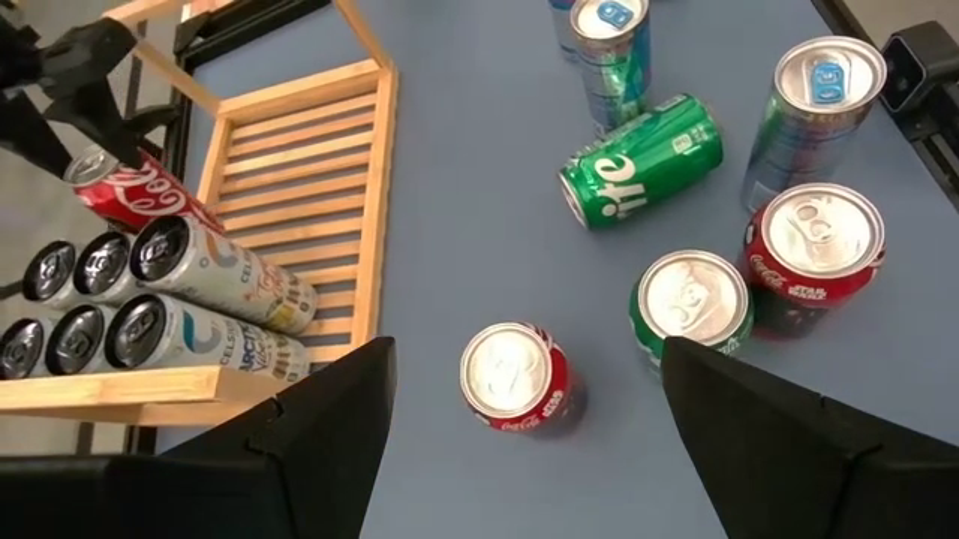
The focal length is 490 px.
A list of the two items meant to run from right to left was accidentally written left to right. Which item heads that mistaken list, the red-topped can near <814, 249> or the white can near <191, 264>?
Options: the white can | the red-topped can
the white can
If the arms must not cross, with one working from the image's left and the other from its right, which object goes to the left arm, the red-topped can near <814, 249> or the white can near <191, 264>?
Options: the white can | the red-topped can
the white can
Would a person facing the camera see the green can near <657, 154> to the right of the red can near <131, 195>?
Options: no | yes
no
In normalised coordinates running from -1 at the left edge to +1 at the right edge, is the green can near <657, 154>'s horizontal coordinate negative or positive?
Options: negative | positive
positive
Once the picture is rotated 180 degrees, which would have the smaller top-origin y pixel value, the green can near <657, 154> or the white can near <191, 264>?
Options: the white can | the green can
the white can
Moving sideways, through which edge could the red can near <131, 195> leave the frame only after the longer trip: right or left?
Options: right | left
right
